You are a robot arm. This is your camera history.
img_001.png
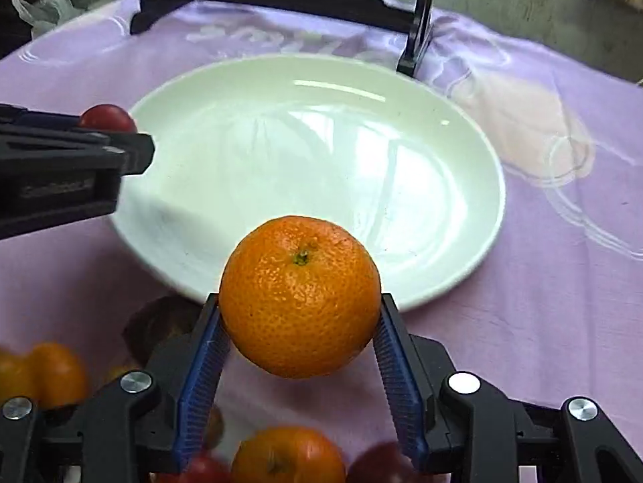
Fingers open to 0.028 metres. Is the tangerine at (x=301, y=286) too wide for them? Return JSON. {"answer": true}
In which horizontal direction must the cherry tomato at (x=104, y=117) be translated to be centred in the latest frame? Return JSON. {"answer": "right"}
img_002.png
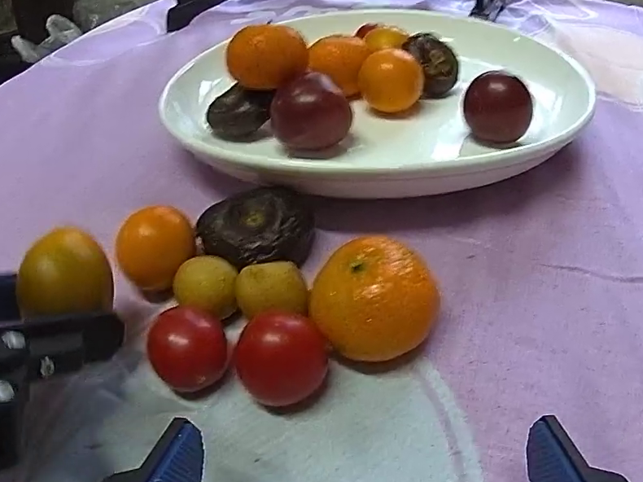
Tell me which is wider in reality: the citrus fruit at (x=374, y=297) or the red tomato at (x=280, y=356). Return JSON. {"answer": "citrus fruit"}
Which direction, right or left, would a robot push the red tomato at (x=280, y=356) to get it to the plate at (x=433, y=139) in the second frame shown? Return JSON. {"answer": "right"}
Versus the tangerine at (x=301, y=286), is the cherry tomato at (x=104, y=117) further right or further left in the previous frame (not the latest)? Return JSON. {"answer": "left"}
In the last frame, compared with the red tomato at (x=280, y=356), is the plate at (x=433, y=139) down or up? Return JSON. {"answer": "up"}
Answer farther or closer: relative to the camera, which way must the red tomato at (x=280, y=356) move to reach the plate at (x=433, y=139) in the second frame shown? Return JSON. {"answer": "farther"}
